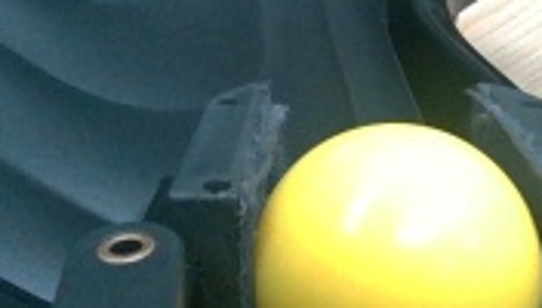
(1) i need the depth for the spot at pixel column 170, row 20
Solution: It's about 7.0 inches away.
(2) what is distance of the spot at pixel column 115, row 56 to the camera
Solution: Roughly 6.4 inches.
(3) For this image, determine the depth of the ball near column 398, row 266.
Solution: Estimated at 2.9 inches.
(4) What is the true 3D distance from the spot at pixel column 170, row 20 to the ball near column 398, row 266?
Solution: It comes to 4.8 inches.
